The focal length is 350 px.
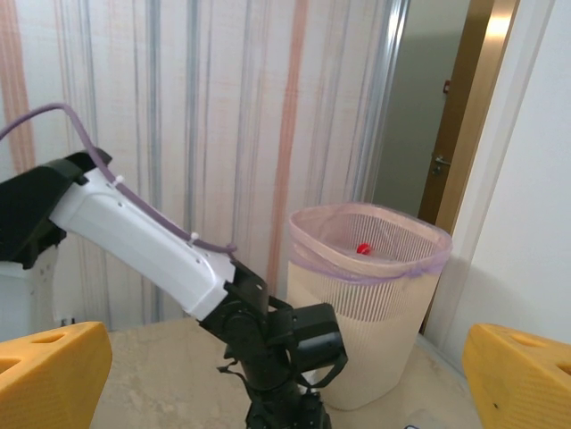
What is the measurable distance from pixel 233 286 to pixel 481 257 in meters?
0.631

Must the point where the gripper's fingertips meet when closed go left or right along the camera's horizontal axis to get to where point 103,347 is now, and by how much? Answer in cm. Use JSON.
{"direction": "left", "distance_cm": 4.9}

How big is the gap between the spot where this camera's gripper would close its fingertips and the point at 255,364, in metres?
0.317

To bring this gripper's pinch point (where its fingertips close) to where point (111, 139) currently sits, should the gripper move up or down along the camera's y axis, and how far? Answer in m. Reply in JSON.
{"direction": "up", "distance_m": 0.175}

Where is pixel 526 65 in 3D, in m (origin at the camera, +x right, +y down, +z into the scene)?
(0.455, -0.273, 0.651)

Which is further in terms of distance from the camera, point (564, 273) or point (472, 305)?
point (472, 305)

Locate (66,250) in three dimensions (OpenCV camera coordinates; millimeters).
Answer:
(-444, 78, 715)

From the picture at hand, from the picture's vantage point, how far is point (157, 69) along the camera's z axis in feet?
2.209

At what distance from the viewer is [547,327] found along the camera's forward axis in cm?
64.8

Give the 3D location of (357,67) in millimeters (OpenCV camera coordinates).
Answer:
(181, -353, 855)

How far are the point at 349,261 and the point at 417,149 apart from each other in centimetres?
210.7

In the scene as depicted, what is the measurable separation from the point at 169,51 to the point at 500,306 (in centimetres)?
84.2

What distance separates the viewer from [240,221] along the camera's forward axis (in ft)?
2.839

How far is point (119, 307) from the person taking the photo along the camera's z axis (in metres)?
0.806

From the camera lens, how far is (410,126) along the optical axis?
243.5 cm

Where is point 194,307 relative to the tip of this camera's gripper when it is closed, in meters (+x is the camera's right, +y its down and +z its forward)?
(-0.090, 0.062, 0.259)

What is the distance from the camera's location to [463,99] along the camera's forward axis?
1875mm

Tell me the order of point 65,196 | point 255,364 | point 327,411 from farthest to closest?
1. point 327,411
2. point 255,364
3. point 65,196

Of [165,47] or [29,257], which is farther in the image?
[165,47]

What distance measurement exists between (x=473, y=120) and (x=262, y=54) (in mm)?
475

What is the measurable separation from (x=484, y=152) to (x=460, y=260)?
250 mm

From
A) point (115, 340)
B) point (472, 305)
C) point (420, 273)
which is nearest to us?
point (420, 273)

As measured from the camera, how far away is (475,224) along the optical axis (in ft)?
2.537

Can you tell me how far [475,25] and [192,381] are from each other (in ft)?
6.765

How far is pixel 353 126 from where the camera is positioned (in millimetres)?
911

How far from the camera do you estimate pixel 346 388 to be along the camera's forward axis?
22.98 inches
